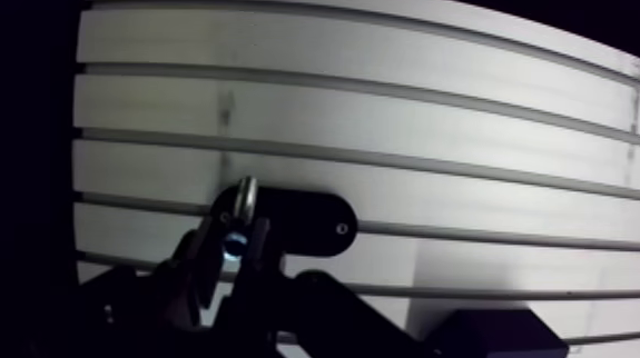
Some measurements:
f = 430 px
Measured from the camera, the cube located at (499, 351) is 25.8 centimetres away.
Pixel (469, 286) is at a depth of 32.1 centimetres.
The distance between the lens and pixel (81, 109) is 28.5 centimetres.
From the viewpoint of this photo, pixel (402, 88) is 29.9 centimetres away.
